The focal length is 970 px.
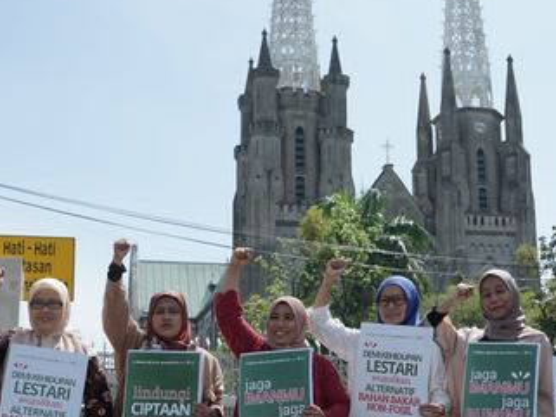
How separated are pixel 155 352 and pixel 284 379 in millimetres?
655

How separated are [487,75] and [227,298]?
69824mm

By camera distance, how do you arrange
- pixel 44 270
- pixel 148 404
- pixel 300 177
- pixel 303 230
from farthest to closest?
pixel 300 177 > pixel 303 230 > pixel 44 270 > pixel 148 404

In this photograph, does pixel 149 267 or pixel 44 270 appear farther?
pixel 149 267

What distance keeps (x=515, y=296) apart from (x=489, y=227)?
2476 inches

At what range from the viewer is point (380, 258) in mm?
39879

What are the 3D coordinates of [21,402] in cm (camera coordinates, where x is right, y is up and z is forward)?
(-119, -91, 460)

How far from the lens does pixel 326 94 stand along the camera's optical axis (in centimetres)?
6712

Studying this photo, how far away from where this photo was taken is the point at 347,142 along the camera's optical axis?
213 feet

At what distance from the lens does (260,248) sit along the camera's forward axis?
59059 mm

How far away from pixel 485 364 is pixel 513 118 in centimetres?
6706

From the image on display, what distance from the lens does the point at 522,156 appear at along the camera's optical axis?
224ft

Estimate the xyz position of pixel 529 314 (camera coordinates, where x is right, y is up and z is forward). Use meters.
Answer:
(7.89, -3.31, 30.04)

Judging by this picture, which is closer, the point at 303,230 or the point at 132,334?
the point at 132,334

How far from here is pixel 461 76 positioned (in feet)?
236

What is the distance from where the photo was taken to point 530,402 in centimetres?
467

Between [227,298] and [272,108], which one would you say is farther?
[272,108]

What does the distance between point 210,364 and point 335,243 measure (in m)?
33.3

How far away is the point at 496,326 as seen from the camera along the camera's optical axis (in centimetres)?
492

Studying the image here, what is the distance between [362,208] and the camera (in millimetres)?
43173

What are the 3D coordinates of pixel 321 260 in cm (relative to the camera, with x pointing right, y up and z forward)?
(159, -190, 3542)

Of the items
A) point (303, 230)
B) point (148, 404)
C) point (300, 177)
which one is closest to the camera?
point (148, 404)

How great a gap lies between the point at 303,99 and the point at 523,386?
203ft
